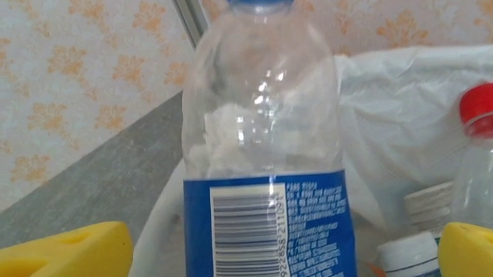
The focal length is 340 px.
Prompt: Does the TCP fall short of the white-capped bottle @ 412,262 after 34 mm along its heading?
Response: yes

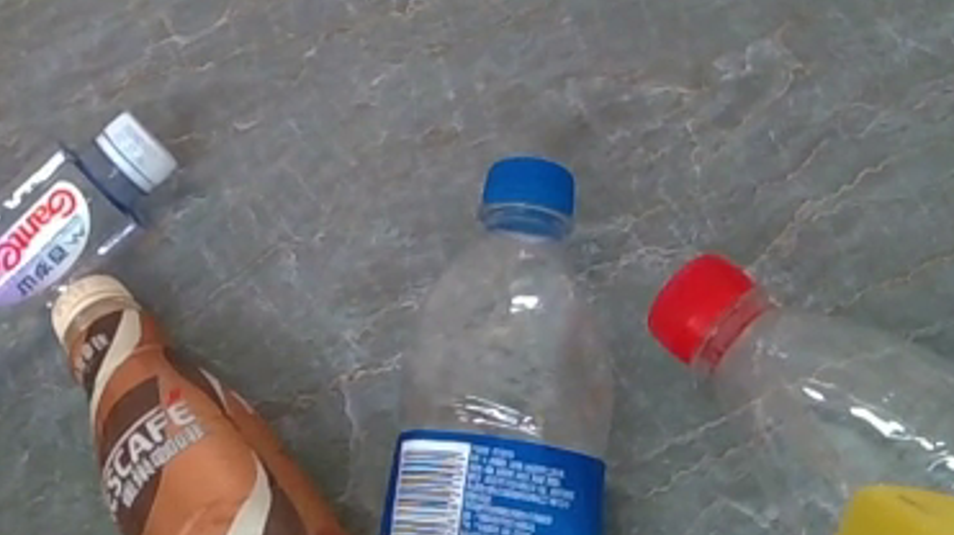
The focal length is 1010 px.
Prompt: Does the TCP fall short of the blue-labelled bottle @ 500,497 after 310 mm along its heading?
Response: no

